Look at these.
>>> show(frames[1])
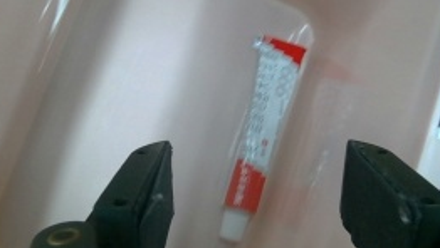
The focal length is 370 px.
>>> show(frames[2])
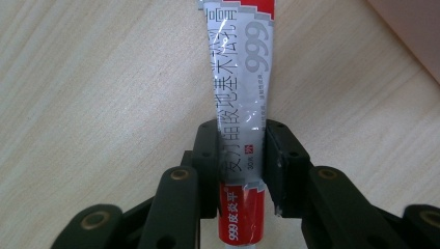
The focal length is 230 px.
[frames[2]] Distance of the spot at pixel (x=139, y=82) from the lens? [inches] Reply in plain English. I'd say 4.2 inches.
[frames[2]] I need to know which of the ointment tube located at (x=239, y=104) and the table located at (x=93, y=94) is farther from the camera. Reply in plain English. The table lies farther out.
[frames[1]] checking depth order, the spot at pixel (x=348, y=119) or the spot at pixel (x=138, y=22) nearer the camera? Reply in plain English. The spot at pixel (x=348, y=119) is nearer the lens.
